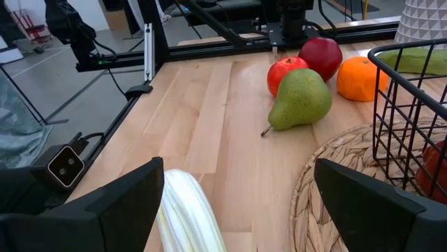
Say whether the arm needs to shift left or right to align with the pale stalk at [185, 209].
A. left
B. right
A

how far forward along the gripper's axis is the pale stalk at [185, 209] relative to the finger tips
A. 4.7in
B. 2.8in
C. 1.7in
B

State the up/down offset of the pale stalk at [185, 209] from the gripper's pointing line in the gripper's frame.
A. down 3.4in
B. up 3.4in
A

